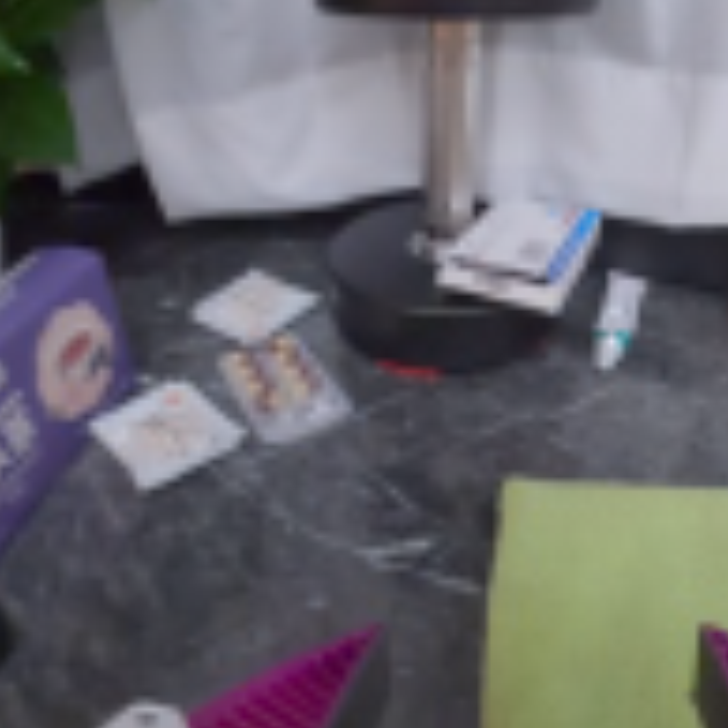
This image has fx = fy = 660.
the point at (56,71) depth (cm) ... 41.5
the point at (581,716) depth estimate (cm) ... 20.6
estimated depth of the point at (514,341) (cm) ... 39.5
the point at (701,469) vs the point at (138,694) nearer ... point at (138,694)
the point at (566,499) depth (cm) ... 29.4
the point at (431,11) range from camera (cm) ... 27.7
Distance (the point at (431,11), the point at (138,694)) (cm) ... 33.4
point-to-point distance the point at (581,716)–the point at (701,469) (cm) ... 17.5
